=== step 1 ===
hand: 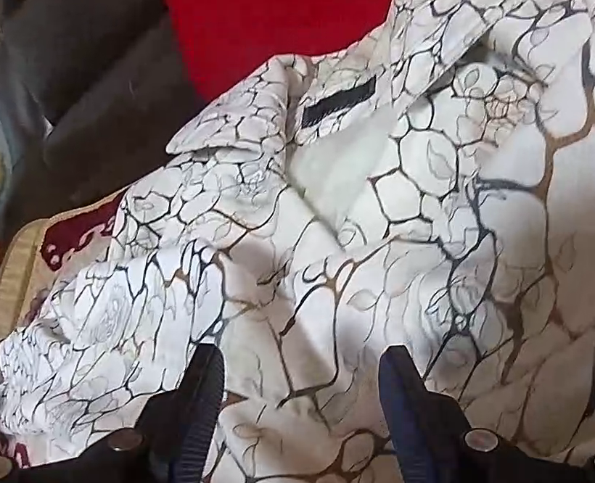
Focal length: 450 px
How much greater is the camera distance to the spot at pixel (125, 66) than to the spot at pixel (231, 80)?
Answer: That's about 10.3 cm.
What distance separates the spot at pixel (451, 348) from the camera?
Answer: Estimated at 17.1 cm.
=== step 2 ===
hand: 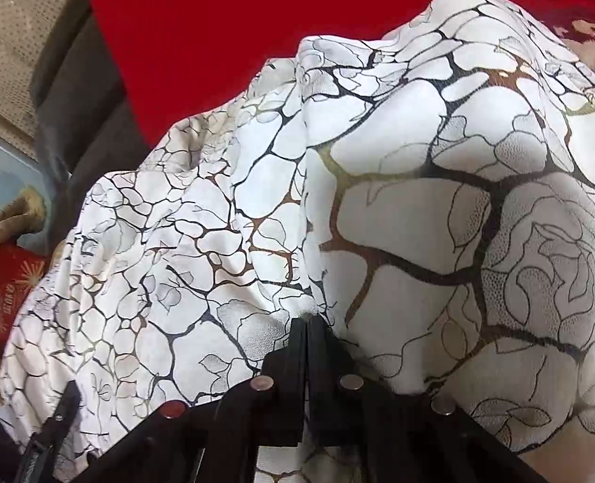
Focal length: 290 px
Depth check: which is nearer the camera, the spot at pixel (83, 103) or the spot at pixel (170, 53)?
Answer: That's the spot at pixel (170, 53).
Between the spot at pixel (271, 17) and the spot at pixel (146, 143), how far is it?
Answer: It comes to 31.5 cm.
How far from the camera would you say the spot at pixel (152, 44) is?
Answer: It's roughly 35.3 cm from the lens.
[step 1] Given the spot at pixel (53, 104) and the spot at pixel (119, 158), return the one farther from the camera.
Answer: The spot at pixel (53, 104) is farther.
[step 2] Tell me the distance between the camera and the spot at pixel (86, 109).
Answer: I'd say 50.3 cm.
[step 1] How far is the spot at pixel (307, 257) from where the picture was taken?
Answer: I'd say 26.3 cm.
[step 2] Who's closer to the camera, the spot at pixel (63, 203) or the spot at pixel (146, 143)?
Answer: The spot at pixel (146, 143) is closer.
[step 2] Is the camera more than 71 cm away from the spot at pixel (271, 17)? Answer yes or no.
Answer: no
